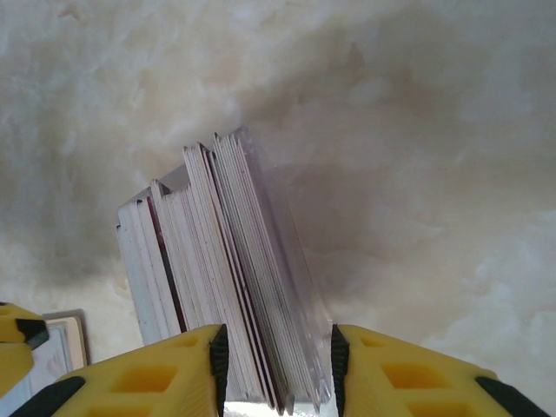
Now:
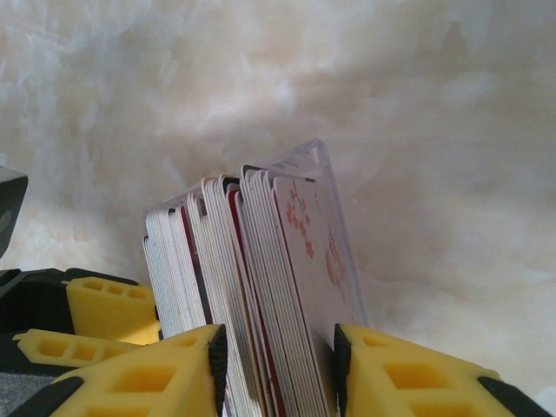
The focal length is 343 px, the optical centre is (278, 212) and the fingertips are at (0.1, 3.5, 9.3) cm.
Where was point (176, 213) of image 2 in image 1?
[143, 202]
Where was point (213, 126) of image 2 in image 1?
[176, 139]
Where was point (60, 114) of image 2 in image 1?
[42, 144]
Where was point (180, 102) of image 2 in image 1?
[148, 123]
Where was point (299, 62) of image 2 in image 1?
[241, 82]
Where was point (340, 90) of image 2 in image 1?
[275, 100]
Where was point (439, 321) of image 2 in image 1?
[367, 280]
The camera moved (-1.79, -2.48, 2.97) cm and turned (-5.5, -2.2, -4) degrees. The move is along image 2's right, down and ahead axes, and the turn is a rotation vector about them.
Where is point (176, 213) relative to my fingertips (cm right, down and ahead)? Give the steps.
Same point in image 1: (143, 202)
Lens distortion: small
Corrected for the turn = (143, 202) rotated by (5.5, 2.2, 4) degrees = (159, 160)
Shift in y = 160 - 213 = -53 px
Pixels from centre = 160 - 212 = -52 px
Depth = (focal length × move down - pixels from centre × move ahead) / shift = (343 × (-2.48) - (-52) × 2.97) / (-53) = (-850.64 - (-154.44)) / (-53) = -696.2 / (-53) = 13.1 cm
Right of the camera = (x - centre x) × depth / focal length = (176 - 278) × 13.1 / 343 = -3.9 cm
Down from the camera = (y - centre y) × depth / focal length = (213 - 212) × 13.1 / 343 = 0.0 cm
Offset = (right, down, depth) - fingertips = (-3.9, 0.0, 13.1) - (0.1, 3.5, 9.3) = (-4.0, -3.5, 3.8) cm
Between the fingers? no
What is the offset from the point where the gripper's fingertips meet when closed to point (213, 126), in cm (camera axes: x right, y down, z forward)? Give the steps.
Same point in image 1: (176, 139)
Lens distortion: small
Corrected for the turn = (176, 139) rotated by (5.5, 2.2, 4) degrees = (194, 98)
Shift in y = 98 - 126 = -28 px
Pixels from centre = 98 - 212 = -114 px
Depth = (focal length × move down - pixels from centre × move ahead) / shift = (343 × (-2.48) - (-114) × 2.97) / (-28) = (-850.64 - (-338.58)) / (-28) = -512.06 / (-28) = 18.3 cm
Right of the camera = (x - centre x) × depth / focal length = (213 - 278) × 18.3 / 343 = -3.5 cm
Down from the camera = (y - centre y) × depth / focal length = (126 - 212) × 18.3 / 343 = -4.6 cm
Offset = (right, down, depth) - fingertips = (-3.5, -4.6, 18.3) - (0.1, 3.5, 9.3) = (-3.6, -8.1, 9.0) cm
Between the fingers? no
